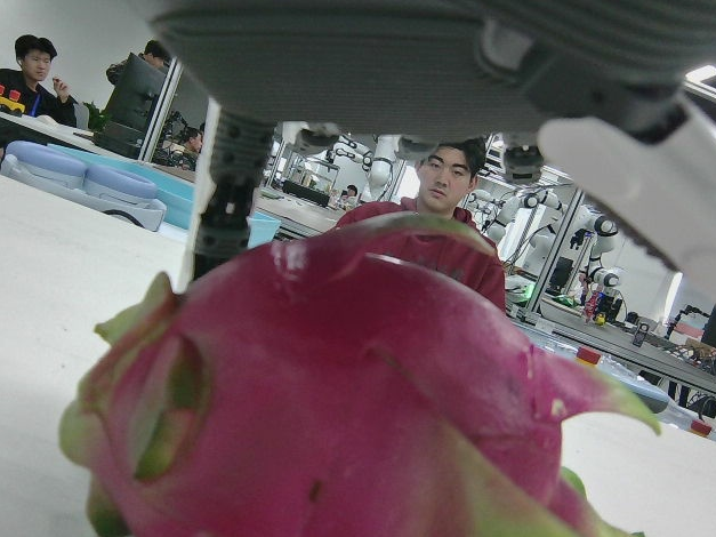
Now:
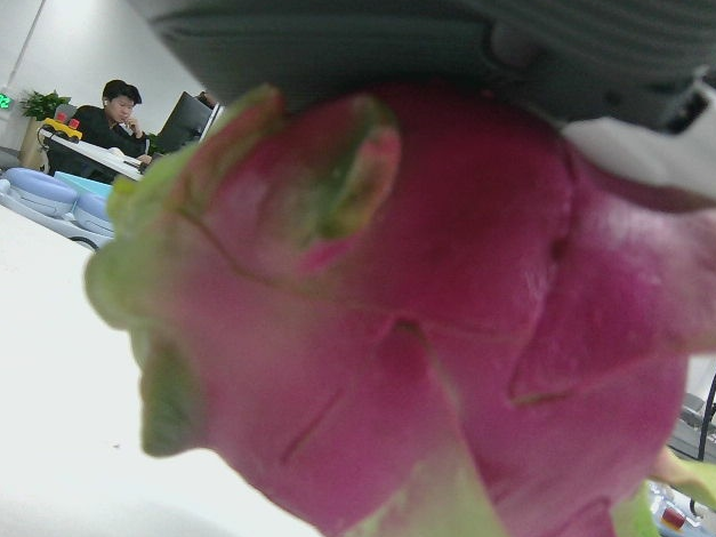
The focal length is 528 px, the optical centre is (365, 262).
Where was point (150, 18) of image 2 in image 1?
moved
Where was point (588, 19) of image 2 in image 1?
on the gripper
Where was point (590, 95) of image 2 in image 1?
on the gripper
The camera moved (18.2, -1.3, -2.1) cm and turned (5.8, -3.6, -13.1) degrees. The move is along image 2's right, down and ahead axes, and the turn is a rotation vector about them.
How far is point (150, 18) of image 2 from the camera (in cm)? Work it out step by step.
Same point in image 1: it moved, so can't triangulate
Estimated depth ≈ 8.3 cm
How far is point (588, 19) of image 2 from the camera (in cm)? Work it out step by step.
Same point in image 1: it moves with the camera, so can't triangulate
Estimated depth ≈ 6.6 cm
